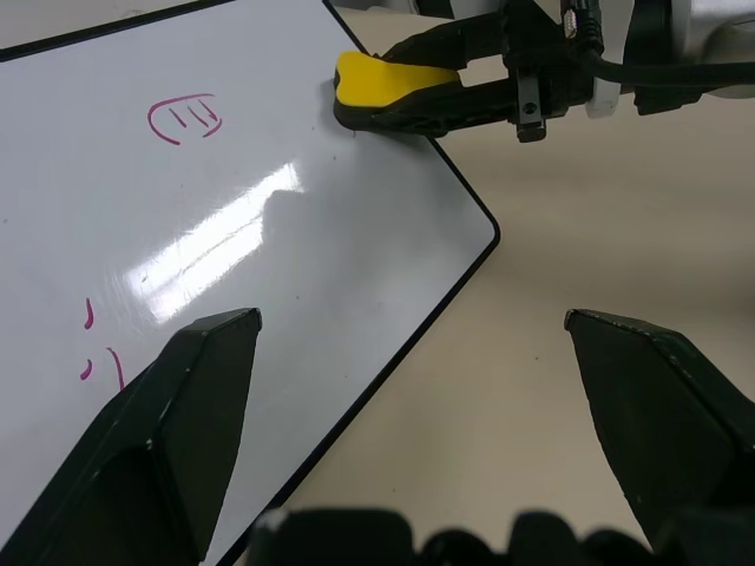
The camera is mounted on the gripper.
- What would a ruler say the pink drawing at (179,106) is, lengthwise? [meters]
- 0.030 m
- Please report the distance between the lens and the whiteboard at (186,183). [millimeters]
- 196 mm
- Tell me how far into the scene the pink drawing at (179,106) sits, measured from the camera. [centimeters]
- 20.7 cm
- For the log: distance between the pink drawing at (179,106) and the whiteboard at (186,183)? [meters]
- 0.039 m
